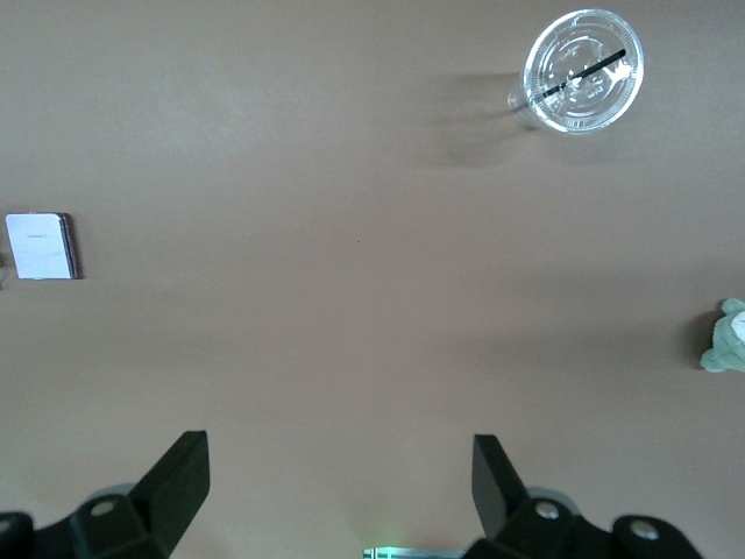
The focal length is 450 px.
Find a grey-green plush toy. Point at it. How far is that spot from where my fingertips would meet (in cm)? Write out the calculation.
Where the fingertips would meet: pixel (345, 445), depth ≈ 16.4 cm
Grey-green plush toy: pixel (728, 338), depth ≈ 52.4 cm
Ahead = object depth - fingertip depth = 52.4 - 16.4 = 36.0 cm
Right of the fingertips ≈ 42.5 cm
Down from the fingertips ≈ 0.7 cm
Straight-line distance = sqrt(ahead^2 + right^2 + down^2) = sqrt(36.0^2 + 42.5^2 + 0.7^2) = 55.7 cm
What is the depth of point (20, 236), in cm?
56.9
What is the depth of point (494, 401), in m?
0.607
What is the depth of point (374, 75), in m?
0.519
